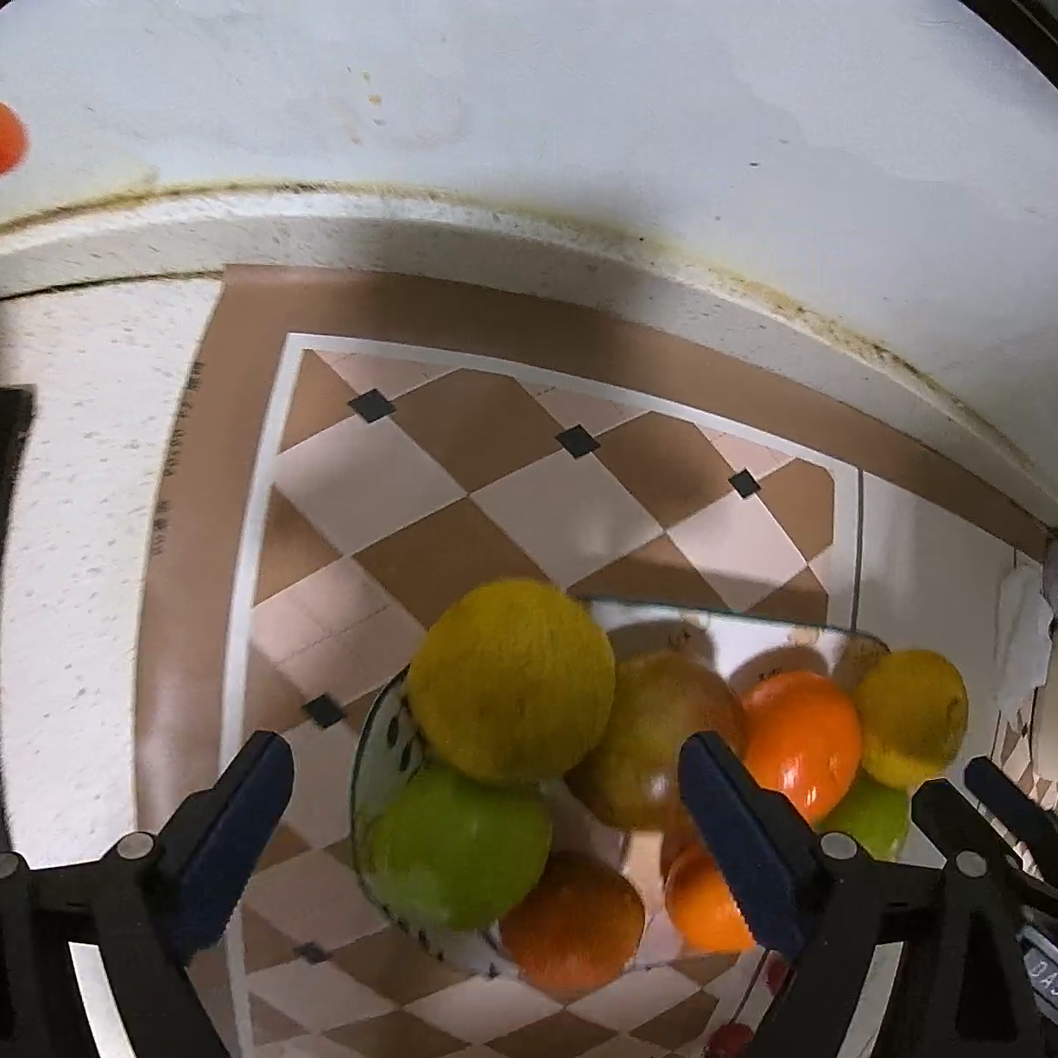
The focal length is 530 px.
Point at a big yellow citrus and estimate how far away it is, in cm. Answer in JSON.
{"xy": [512, 683], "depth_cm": 12.6}
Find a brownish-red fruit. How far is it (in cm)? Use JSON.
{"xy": [653, 744], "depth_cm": 14.3}
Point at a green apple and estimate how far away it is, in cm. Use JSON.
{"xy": [459, 852], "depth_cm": 13.8}
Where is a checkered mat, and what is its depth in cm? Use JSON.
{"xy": [480, 484], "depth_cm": 20.0}
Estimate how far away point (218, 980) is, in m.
0.179
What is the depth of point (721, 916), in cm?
15.7
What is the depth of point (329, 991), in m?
0.187
